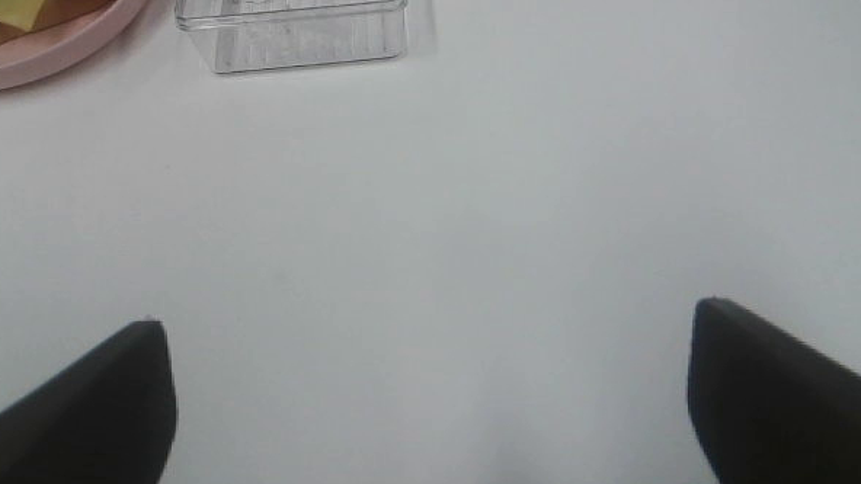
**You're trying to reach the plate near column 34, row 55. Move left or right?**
left

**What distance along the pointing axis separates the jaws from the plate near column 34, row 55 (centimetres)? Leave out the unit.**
33.0

